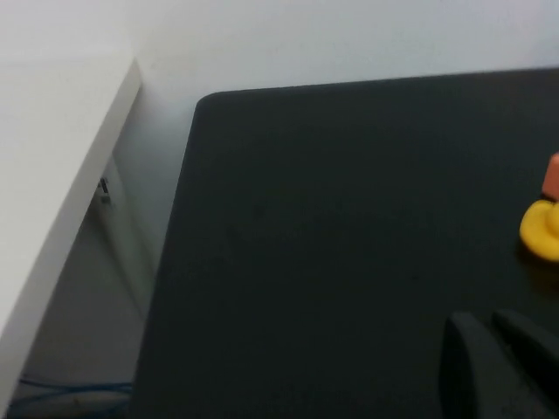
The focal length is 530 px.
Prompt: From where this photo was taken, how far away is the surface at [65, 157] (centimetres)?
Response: Around 51.2 cm

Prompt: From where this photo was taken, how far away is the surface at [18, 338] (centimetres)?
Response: Around 38.3 cm

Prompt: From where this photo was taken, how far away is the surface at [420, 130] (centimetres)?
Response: Around 59.3 cm

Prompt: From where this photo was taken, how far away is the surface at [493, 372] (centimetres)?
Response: Around 8.7 cm

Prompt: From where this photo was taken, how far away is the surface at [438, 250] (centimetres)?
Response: Around 44.3 cm

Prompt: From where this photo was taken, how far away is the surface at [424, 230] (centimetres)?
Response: Around 46.5 cm

